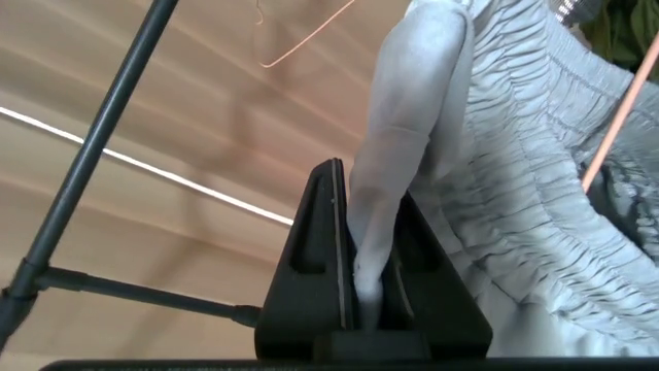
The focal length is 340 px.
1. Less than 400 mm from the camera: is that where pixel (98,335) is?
No.
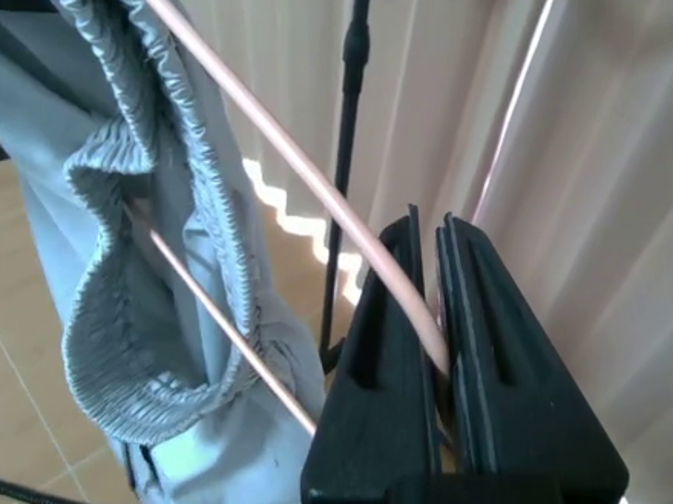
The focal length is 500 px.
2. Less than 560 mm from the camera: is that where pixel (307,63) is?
No.
